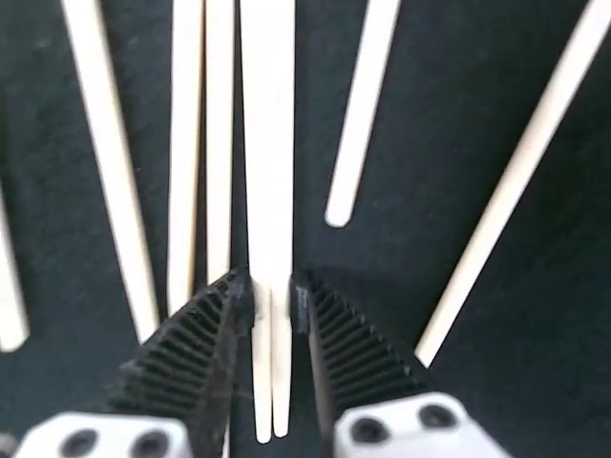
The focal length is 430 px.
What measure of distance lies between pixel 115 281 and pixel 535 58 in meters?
0.121

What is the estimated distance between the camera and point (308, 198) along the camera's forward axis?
0.114 m

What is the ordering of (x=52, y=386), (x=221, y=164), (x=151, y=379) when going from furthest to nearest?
(x=52, y=386)
(x=221, y=164)
(x=151, y=379)

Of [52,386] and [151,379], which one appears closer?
[151,379]

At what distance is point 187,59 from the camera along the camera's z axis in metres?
0.096

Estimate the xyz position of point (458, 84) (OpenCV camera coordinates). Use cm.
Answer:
(3.8, -3.3, 10.4)

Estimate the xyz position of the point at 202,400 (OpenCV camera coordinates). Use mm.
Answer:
(-19, 34, 85)

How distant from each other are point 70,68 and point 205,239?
51mm

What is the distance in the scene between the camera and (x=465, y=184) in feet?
0.374

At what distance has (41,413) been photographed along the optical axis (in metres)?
0.137

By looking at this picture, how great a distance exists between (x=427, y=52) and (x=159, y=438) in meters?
0.097

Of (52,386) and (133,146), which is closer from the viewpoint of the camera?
(133,146)

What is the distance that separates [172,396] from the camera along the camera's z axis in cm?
8.4

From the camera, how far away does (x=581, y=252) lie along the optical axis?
0.123 meters

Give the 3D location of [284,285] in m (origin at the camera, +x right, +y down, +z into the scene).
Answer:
(-0.004, 0.017, 0.119)

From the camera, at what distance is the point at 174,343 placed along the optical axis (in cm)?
9.5

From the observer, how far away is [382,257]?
0.121 meters

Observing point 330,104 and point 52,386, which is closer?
point 330,104

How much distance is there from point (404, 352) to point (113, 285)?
0.262 feet

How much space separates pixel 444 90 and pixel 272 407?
10.8 centimetres

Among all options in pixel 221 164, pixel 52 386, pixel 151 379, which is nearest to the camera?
pixel 151 379

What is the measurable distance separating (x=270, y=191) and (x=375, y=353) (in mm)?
47

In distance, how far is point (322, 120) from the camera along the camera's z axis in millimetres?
106
